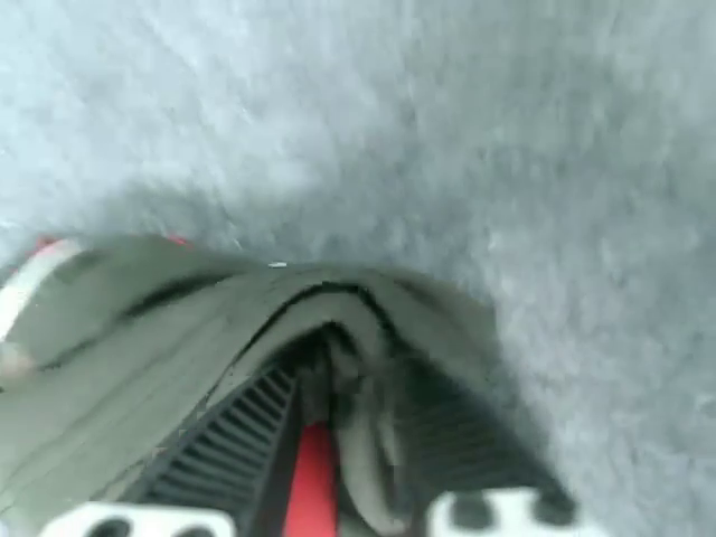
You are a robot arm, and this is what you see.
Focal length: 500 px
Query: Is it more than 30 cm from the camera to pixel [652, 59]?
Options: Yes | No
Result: No
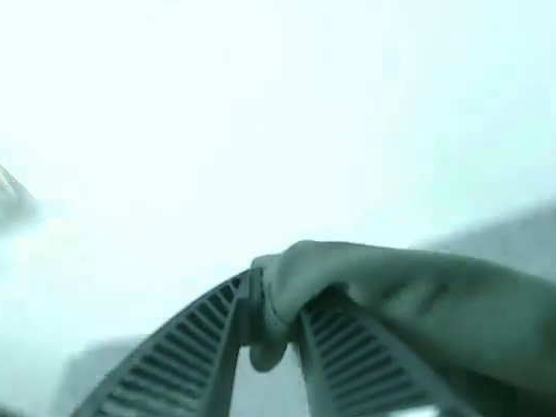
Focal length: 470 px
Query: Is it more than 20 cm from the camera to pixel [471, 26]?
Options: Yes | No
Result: Yes
